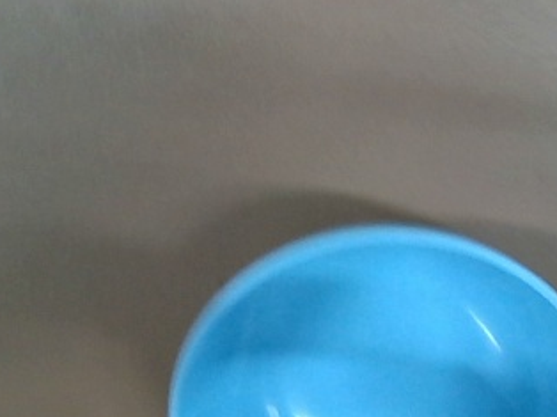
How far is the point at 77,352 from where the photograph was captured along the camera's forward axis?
0.274 metres

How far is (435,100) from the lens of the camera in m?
0.230

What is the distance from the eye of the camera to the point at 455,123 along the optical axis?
231 mm

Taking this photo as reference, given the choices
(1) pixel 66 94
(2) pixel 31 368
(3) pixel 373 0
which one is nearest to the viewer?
(3) pixel 373 0

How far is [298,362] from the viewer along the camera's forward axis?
0.832ft

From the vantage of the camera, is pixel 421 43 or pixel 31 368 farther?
pixel 31 368

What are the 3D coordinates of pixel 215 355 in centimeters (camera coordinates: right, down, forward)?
(-2.0, 4.8, 22.5)

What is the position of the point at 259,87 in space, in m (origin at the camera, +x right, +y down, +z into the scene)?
(-0.006, -0.041, 0.237)

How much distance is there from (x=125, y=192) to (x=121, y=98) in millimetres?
34

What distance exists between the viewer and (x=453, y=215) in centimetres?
23.9

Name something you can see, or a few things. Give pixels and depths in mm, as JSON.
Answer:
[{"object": "blue bowl", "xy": [391, 416], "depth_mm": 257}]

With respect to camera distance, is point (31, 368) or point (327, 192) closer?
point (327, 192)

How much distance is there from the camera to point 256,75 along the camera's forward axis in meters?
0.237

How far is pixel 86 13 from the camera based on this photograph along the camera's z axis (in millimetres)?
240

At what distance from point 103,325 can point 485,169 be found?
0.155 meters

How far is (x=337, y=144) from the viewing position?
23.8cm

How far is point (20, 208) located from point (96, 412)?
3.43 inches

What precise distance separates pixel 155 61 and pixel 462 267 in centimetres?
12.6
